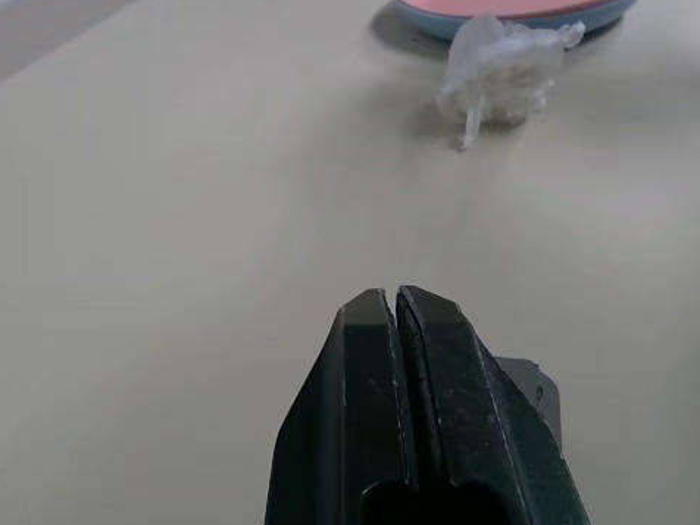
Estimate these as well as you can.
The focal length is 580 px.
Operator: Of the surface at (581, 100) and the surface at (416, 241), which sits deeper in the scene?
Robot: The surface at (581, 100)
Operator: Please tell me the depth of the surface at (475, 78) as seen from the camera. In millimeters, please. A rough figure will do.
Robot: 293 millimetres
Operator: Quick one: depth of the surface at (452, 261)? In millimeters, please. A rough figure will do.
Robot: 240 millimetres
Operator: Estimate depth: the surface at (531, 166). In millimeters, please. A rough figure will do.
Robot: 285 millimetres
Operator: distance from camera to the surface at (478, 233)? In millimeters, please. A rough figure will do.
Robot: 252 millimetres
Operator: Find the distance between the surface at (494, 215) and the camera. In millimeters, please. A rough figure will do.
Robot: 260 millimetres
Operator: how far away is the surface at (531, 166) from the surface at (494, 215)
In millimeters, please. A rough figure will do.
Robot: 43 millimetres
